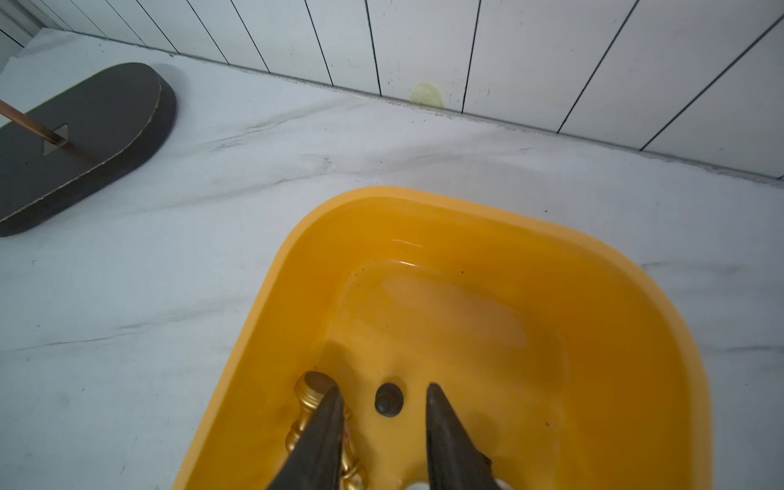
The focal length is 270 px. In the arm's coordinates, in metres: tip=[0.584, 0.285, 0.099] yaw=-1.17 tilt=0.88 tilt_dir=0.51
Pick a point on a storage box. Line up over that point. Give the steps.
Storage box: pixel (466, 225)
Where the gripper would land: (396, 391)
Offset right in the picture ≈ 0.039 m
Offset up in the picture ≈ 0.068 m
Picture right, in the arm's axes = (cos(yaw), sin(yaw)) = (cos(-1.17), sin(-1.17)) = (0.390, -0.921)
Picture up, in the arm's axes = (-sin(yaw), cos(yaw)) = (0.921, 0.390)
Move = offset right · picture right + offset up · picture up = 0.039 · (0.390, -0.921) + 0.068 · (0.921, 0.390) = (0.078, -0.009) m
New position = tip + move = (0.584, 0.285) + (0.078, -0.009) = (0.662, 0.276) m
Length of the move = √(0.078² + (-0.009)²) = 0.079 m
Lined up before moving (within 0.02 m)? 0.079 ≥ 0.02, so no
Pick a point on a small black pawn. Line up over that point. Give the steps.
Small black pawn: pixel (388, 399)
Where the gripper would land: (396, 391)
Offset right in the picture ≈ -0.004 m
Offset up in the picture ≈ -0.004 m
Picture right, in the arm's axes = (cos(yaw), sin(yaw)) = (cos(-1.17), sin(-1.17)) = (0.390, -0.921)
Picture up, in the arm's axes = (-sin(yaw), cos(yaw)) = (0.921, 0.390)
Move = offset right · picture right + offset up · picture up = -0.004 · (0.390, -0.921) + (-0.004) · (0.921, 0.390) = (-0.005, 0.002) m
New position = tip + move = (0.584, 0.285) + (-0.005, 0.002) = (0.579, 0.287) m
Length of the move = √((-0.005)² + 0.002²) = 0.005 m
Lined up before moving (within 0.02 m)? 0.005 < 0.02, so yes
